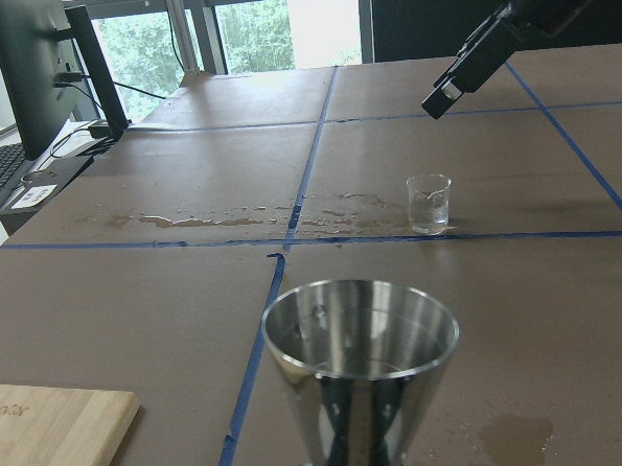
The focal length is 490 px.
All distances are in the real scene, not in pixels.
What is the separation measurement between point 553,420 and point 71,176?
88.0 cm

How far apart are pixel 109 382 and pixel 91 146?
2.585ft

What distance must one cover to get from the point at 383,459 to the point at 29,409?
0.333 meters

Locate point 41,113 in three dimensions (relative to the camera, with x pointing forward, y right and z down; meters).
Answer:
(0.860, -0.475, -0.211)

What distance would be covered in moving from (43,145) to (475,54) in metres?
0.751

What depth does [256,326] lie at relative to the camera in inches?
18.68

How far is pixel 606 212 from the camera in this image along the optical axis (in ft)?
1.855

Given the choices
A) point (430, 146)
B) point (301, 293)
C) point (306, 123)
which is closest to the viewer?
point (301, 293)

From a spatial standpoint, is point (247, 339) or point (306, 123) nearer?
point (247, 339)

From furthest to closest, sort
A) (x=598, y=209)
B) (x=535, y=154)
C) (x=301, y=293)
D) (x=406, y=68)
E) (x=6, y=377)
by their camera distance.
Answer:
(x=406, y=68), (x=535, y=154), (x=598, y=209), (x=6, y=377), (x=301, y=293)

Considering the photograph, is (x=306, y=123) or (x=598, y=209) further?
(x=306, y=123)

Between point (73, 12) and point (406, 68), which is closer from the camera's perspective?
point (73, 12)

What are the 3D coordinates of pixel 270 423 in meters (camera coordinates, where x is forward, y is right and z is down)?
(0.381, -0.032, 0.149)

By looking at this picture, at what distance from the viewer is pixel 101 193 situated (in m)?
0.767

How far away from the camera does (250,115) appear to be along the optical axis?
100.8 cm

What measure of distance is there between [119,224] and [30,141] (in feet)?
0.915

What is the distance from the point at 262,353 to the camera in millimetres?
444

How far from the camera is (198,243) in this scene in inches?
24.12

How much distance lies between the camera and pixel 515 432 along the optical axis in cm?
35.0

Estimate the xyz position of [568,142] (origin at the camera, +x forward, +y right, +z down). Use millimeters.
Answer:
(732, 391, -137)

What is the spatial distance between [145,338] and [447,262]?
32.2 cm

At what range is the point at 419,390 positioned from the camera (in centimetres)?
18.6

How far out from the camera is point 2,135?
1372 mm
